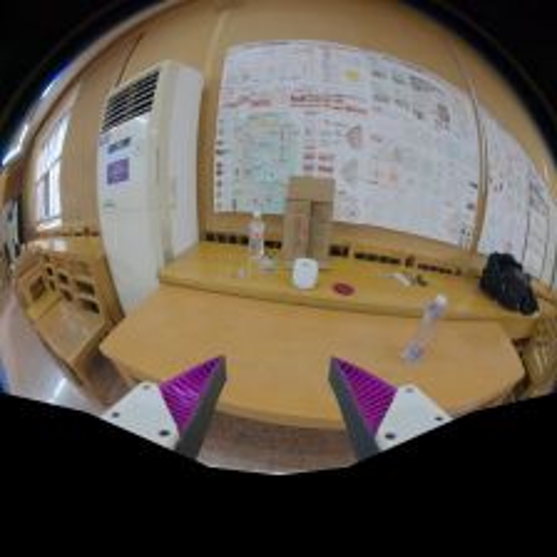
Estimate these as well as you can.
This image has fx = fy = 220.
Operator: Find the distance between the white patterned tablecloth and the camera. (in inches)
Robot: No white patterned tablecloth in view, so I can't say.
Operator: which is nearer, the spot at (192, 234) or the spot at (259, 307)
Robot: The spot at (259, 307), it seems.
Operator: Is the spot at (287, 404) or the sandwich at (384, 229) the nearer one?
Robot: This photo doesn't show any sandwich.
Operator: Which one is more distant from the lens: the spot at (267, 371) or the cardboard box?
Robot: The cardboard box, it's more distant.
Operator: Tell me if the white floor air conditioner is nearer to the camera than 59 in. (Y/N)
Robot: Y
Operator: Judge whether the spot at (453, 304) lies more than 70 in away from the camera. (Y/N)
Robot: N
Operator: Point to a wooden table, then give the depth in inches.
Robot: (249, 336), 25.7 in
